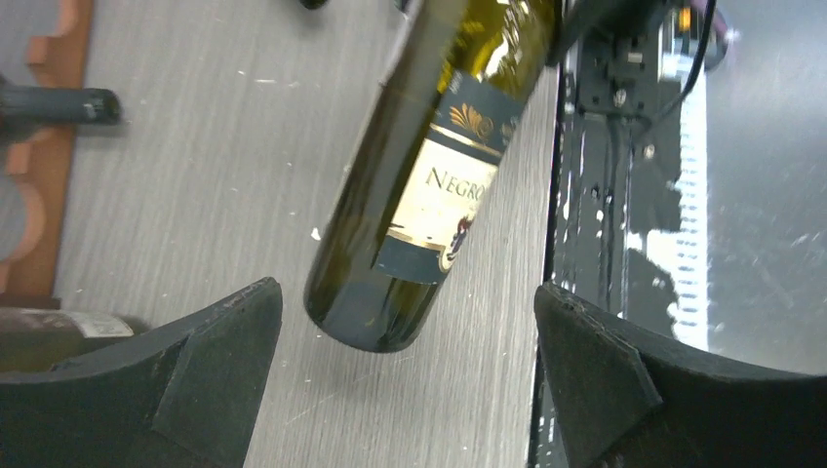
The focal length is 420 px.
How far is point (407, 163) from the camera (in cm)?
19.3
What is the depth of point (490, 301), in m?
0.34
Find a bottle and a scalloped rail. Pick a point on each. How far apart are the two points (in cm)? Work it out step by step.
Bottle: at (457, 82), depth: about 18.3 cm
Scalloped rail: at (38, 161), depth: about 33.4 cm
Gap across the image: about 31.9 cm
Depth gap = 33.4 - 18.3 = 15.1 cm
Straight-line distance = sqrt(gap across the image^2 + depth gap^2) = sqrt(31.9^2 + 15.1^2) = 35.3 cm
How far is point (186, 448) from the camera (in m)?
0.09
